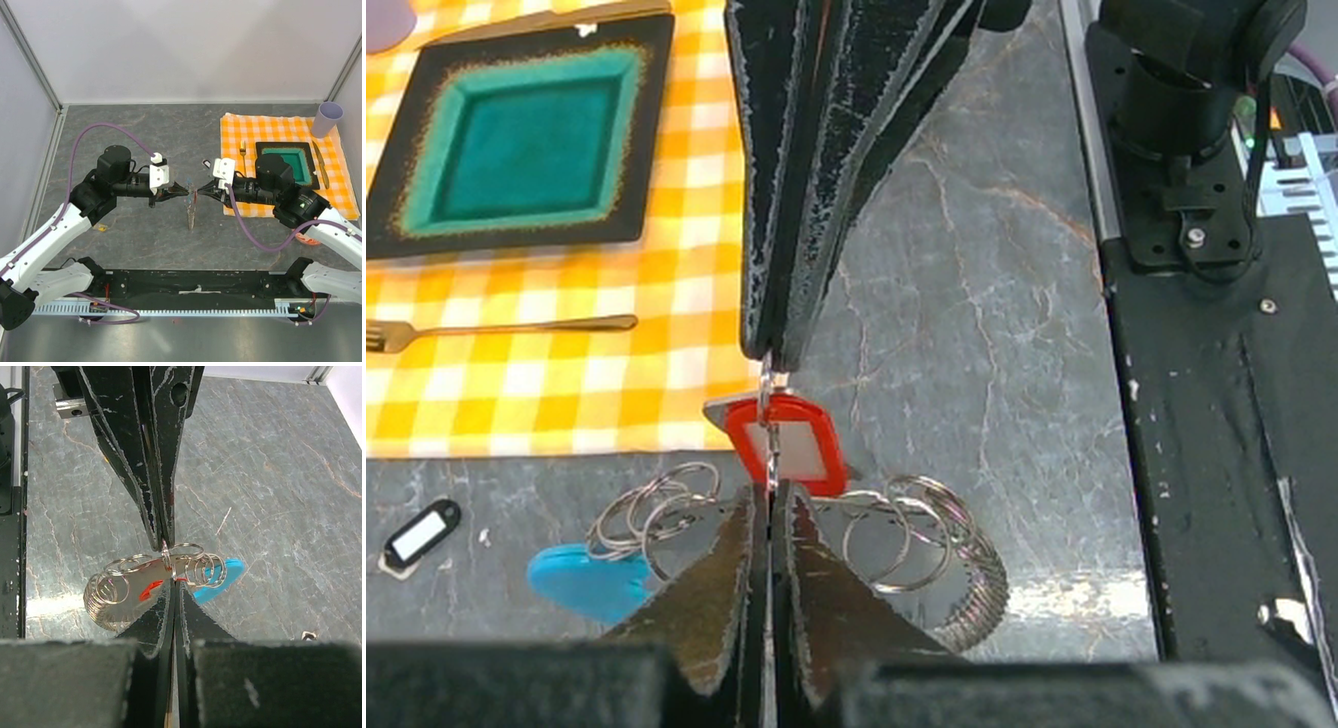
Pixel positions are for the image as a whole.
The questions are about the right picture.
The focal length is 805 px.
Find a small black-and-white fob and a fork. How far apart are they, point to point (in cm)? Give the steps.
Small black-and-white fob: at (417, 539), depth ≈ 45.2 cm
Fork: at (473, 329), depth ≈ 50.8 cm
Gap across the image ≈ 12.4 cm
Depth gap = 50.8 - 45.2 = 5.6 cm
Straight-line distance = sqrt(gap across the image^2 + depth gap^2) = sqrt(12.4^2 + 5.6^2) = 13.6 cm
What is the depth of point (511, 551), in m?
0.444
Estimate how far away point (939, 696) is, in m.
0.032
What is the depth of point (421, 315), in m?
0.523
